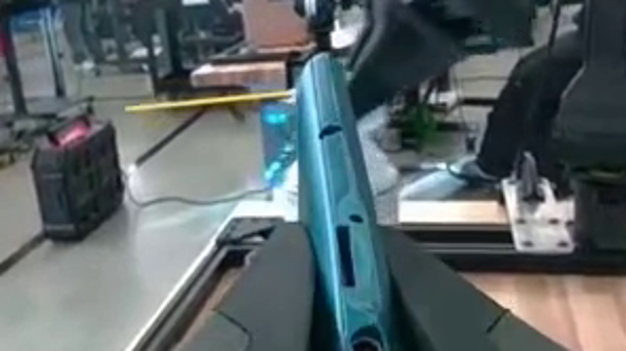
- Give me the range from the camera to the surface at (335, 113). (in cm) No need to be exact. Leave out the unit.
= 10
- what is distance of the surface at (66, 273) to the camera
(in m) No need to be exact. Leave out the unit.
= 2.53
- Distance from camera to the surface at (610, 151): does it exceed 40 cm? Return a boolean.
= True
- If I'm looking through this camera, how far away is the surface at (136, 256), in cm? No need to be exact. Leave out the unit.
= 262
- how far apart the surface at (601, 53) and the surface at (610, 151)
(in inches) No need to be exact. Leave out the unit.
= 3
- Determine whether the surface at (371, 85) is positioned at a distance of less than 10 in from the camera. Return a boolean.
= False
